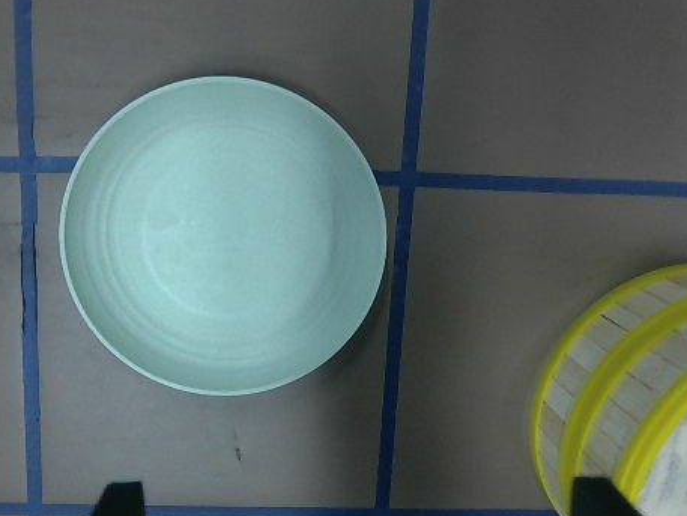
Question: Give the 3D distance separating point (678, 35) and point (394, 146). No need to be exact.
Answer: About 0.20 meters.

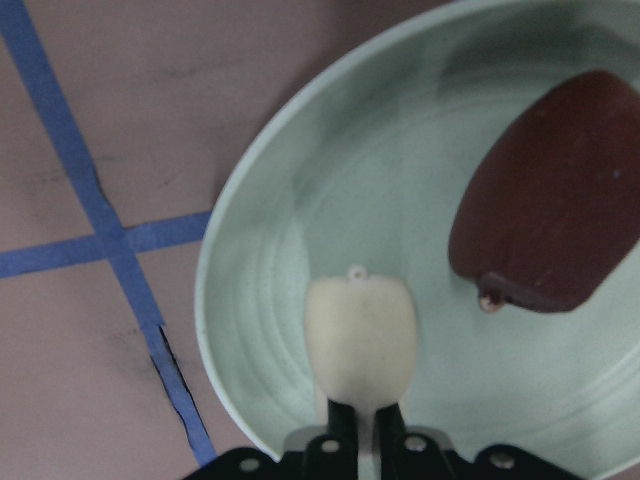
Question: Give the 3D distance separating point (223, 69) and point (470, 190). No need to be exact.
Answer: About 0.08 meters.

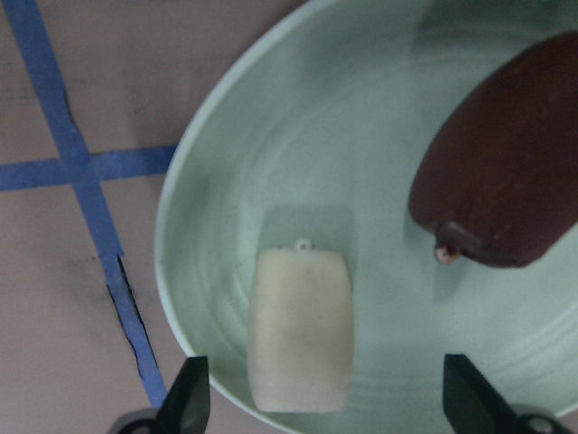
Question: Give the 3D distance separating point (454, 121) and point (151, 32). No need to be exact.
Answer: About 0.09 meters.

